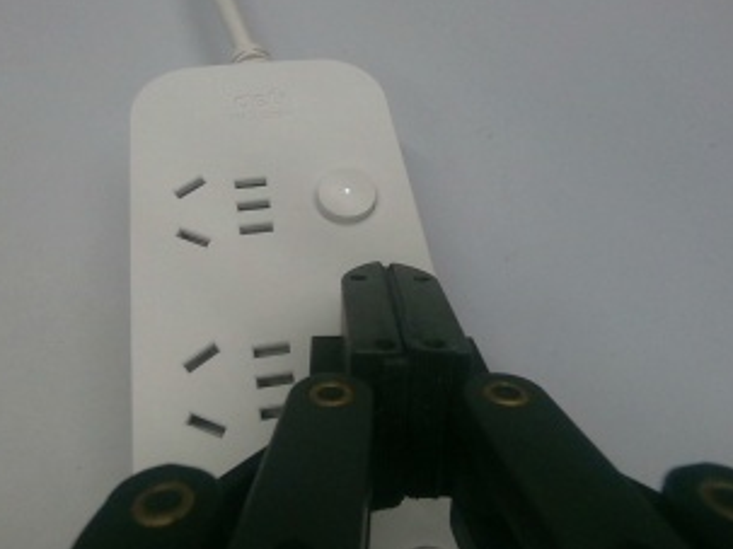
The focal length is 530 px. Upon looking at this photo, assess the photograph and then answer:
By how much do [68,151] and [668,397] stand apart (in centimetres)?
18.9

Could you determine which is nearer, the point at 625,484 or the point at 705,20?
the point at 625,484

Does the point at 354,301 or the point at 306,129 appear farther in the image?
the point at 306,129

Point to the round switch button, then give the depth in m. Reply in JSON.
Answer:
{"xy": [342, 197], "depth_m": 0.122}

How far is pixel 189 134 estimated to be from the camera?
12.5cm

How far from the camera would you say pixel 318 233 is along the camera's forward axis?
11.9 cm

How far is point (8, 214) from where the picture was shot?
0.143m

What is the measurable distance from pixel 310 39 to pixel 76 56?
0.080m

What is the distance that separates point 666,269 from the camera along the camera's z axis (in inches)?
6.69

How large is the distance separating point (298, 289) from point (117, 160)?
0.084 metres

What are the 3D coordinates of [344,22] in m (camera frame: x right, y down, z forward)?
(-0.008, -0.093, 0.193)

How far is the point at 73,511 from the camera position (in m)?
0.115

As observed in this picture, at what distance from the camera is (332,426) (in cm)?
6.4

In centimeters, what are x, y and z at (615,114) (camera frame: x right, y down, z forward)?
(8.9, -5.7, 19.5)

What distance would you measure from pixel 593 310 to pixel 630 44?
0.119 meters

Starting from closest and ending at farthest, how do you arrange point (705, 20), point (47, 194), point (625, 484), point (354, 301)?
point (625, 484)
point (354, 301)
point (47, 194)
point (705, 20)

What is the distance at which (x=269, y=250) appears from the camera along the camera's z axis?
0.115m

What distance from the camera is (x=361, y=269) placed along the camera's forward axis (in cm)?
11.0
